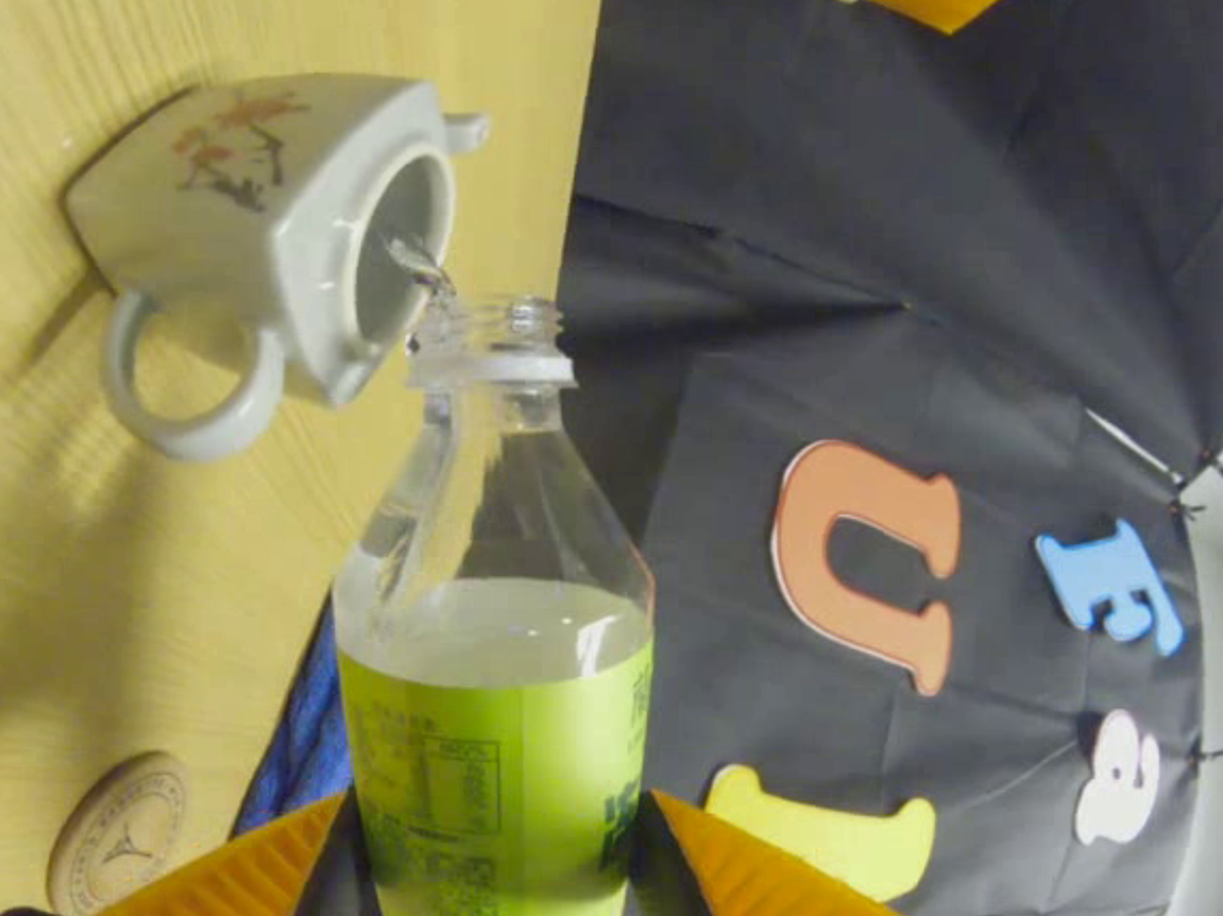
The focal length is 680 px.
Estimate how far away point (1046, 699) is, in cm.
69.8
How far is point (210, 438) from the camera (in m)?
0.10
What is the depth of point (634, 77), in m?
0.68
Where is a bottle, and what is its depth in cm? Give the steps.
Pixel: (494, 581)
Edge pixels: (342, 670), (649, 670)
Size in the image = 649 - 342 = 307 px
Actual size: about 5.2 cm
Distance = focal length * actual size / size in the image = 680 * 5.2 / 307 = 11.5 cm
